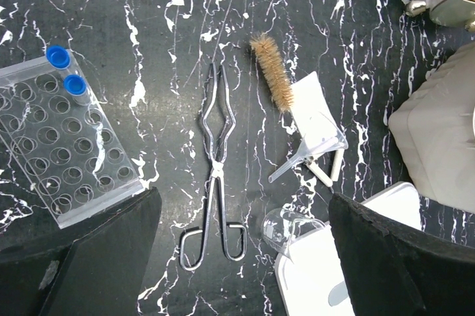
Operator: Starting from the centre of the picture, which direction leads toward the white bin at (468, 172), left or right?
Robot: Right.
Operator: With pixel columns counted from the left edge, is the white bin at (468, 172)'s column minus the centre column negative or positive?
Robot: Positive.
